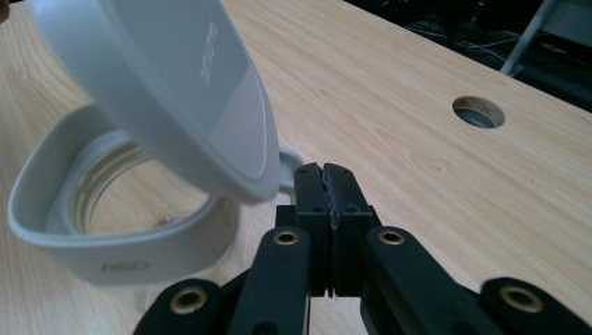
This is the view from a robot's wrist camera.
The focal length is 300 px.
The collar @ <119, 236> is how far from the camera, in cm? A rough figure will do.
9 centimeters
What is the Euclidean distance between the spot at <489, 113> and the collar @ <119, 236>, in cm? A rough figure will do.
34 centimeters
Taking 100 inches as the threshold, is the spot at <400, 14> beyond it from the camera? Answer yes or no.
No
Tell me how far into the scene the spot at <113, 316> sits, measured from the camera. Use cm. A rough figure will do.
17 centimeters
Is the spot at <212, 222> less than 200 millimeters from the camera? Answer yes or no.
Yes
